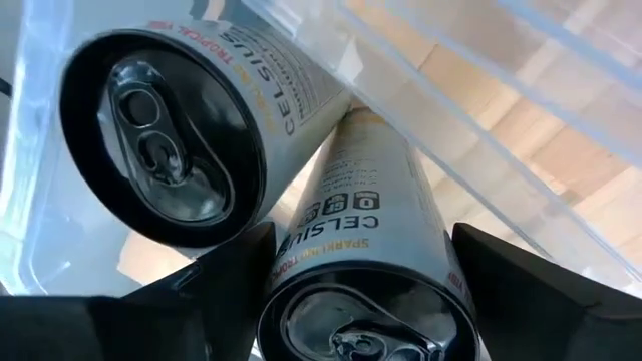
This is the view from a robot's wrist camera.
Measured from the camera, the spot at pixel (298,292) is 3 inches away.
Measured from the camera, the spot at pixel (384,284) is 3 inches away.
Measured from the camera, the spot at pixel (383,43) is 8 inches away.
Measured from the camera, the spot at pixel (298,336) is 3 inches away.
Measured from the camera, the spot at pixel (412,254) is 3 inches away.
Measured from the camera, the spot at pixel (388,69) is 8 inches away.
